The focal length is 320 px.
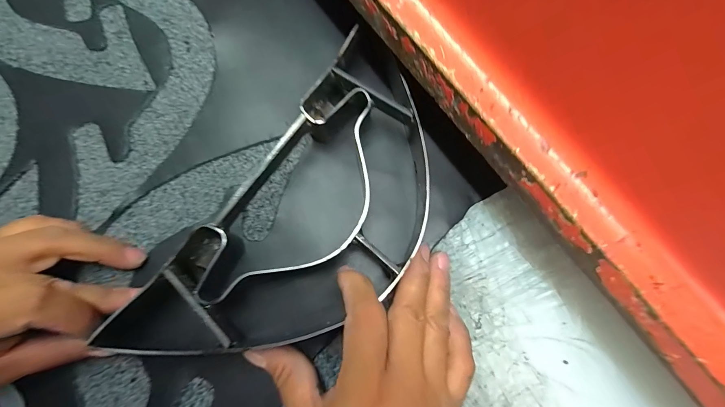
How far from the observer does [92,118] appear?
239 mm

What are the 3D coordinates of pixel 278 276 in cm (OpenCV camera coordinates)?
(-5.9, 5.1, 22.5)

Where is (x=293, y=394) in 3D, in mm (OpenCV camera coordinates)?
(-38, 105, 176)

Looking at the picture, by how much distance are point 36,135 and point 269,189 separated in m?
0.172

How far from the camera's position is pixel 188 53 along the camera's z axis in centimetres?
25.2

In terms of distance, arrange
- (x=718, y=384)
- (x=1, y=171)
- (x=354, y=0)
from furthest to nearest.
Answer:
1. (x=1, y=171)
2. (x=354, y=0)
3. (x=718, y=384)

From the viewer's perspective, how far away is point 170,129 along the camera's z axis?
0.238m

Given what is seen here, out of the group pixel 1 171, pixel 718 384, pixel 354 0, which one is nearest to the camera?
pixel 718 384

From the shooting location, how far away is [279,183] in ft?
0.760

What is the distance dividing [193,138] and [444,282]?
0.676 feet

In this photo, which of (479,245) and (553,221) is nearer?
(553,221)

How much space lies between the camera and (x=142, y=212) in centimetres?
22.4

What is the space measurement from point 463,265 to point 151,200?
0.223m

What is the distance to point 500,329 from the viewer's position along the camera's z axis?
0.215 m

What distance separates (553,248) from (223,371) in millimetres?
235

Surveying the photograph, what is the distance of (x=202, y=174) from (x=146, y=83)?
3.44 inches

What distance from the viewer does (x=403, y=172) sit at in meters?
0.234

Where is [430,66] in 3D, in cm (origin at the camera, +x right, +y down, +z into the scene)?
(3.9, -7.8, 18.3)

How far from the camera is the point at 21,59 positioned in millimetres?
244

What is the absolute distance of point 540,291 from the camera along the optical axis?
221mm

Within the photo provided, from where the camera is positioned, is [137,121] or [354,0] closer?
[354,0]

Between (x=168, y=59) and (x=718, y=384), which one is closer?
(x=718, y=384)

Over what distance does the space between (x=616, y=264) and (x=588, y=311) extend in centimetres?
8.1
